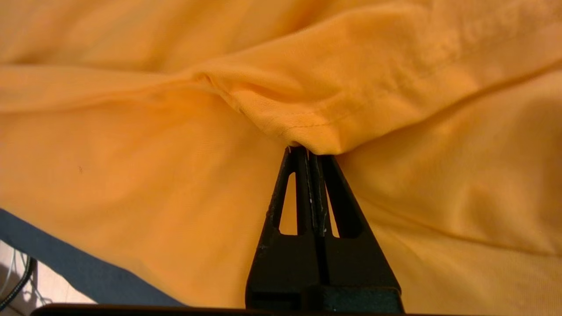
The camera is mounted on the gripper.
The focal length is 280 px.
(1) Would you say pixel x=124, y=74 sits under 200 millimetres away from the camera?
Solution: yes
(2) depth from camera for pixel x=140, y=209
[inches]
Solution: about 5.9 inches
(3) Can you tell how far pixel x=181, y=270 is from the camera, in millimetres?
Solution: about 140 millimetres
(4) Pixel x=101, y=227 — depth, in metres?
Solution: about 0.157 metres
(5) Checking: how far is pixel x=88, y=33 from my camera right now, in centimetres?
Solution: about 15.9 centimetres
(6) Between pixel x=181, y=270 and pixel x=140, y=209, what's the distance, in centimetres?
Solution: about 3.9 centimetres
